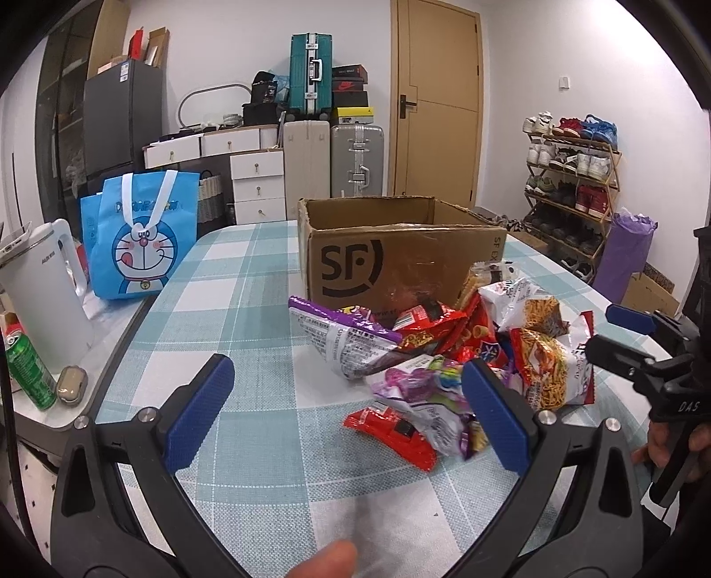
<question>Who is nearer to the camera, the cardboard box located at (400, 267) or the tote bag located at (139, 231)? Tell me briefly.</question>
<answer>The closer one is the cardboard box.</answer>
<question>What's the camera's distance to the small packet located at (392, 432)? (in centimeters) Tell me briefly.</question>
<answer>Roughly 21 centimetres from the viewpoint.</answer>
<question>Measure how far the tablecloth located at (249, 285) and the cardboard box located at (400, 267) are from each other. (in centimeters) Tell me briefly.</question>
<answer>They're about 30 centimetres apart.</answer>
<question>I want to know how far the surface at (455, 71) is from the camera. (in centimeters) Tell me briefly.</question>
<answer>About 249 centimetres from the camera.</answer>
